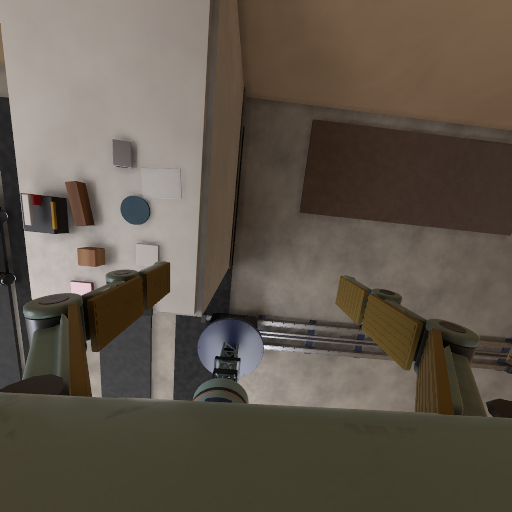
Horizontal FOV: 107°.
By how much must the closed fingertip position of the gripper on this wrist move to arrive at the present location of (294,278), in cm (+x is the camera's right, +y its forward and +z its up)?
(32.2, 136.6, -15.9)

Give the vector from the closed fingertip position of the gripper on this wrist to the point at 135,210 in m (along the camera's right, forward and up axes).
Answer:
(-0.379, 0.393, 0.172)

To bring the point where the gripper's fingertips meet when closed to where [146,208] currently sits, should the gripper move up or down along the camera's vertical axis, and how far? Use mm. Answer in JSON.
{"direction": "up", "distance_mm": 178}

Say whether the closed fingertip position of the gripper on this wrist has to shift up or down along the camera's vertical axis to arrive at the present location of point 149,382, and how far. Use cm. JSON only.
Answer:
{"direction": "down", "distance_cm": 111.6}

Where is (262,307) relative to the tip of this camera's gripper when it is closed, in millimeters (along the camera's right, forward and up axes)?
(56, 1410, -412)

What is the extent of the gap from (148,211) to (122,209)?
8.1 cm

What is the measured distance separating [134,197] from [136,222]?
0.077 metres

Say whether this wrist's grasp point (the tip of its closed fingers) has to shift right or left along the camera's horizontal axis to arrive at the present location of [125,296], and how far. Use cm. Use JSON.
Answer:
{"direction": "left", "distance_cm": 8.7}

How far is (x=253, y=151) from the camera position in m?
1.386

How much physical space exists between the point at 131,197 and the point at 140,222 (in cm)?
7.9

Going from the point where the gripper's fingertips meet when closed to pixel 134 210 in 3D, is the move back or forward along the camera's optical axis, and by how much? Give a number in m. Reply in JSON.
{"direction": "forward", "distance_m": 0.393}

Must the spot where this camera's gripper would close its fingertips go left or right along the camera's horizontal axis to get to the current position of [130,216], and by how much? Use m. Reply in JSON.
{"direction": "left", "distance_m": 0.397}

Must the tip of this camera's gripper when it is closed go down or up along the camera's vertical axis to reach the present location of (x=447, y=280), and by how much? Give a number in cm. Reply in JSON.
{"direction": "down", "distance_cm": 17.7}

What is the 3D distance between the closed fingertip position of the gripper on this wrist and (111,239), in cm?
63.4

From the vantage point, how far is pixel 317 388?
69.23 inches

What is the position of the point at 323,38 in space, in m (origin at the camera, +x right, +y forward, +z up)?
(0.309, 0.860, 0.997)

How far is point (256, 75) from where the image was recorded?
1119 mm

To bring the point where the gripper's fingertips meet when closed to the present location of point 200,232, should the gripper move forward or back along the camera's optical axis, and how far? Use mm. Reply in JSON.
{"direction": "forward", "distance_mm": 439}

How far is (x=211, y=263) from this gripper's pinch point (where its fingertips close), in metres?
0.601

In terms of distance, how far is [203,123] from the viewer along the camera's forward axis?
55.5 centimetres
